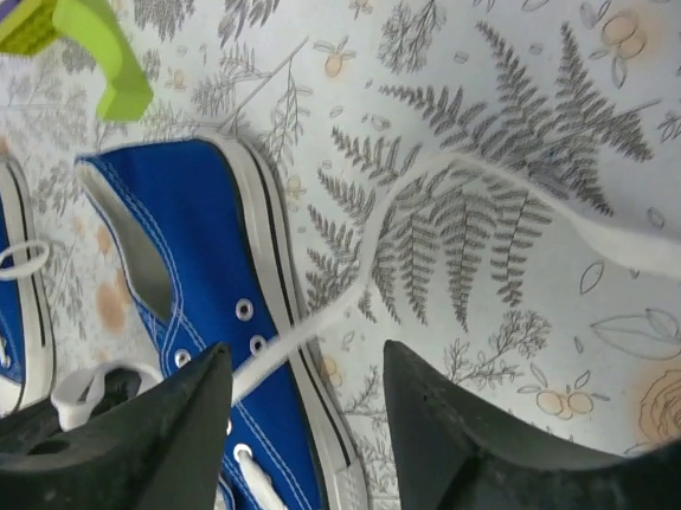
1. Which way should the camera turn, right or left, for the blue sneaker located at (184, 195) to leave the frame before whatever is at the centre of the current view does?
right
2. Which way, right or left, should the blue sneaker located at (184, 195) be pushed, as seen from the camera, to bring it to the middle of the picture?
right
